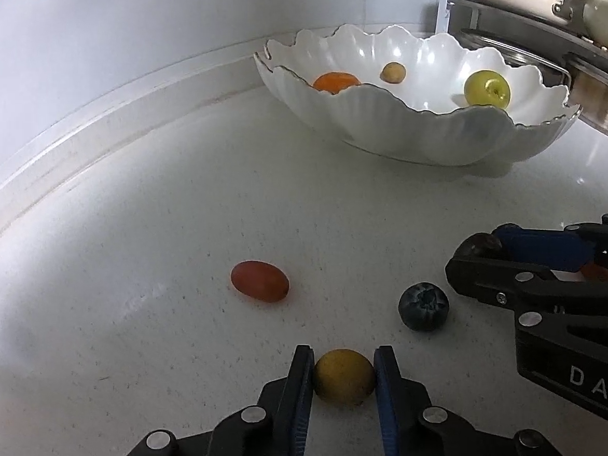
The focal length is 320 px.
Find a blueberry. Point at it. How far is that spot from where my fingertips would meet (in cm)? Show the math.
Where the fingertips would meet: pixel (343, 356), depth ≈ 13.1 cm
Blueberry: pixel (423, 304), depth ≈ 13.1 cm
Forward = object depth - fingertip depth = 13.1 - 13.1 = 0.0 cm
Right of the fingertips ≈ 3.4 cm
Down from the fingertips ≈ -2.2 cm
Total distance = √(forward² + right² + down²) = √(0.0² + 3.4² + (-2.2)²) = 4.0 cm
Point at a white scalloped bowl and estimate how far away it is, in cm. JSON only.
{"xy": [420, 119], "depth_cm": 15.1}
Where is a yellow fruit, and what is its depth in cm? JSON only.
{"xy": [342, 374], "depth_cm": 10.4}
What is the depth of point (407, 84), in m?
0.311
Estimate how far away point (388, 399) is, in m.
0.084
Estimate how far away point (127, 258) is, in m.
0.163
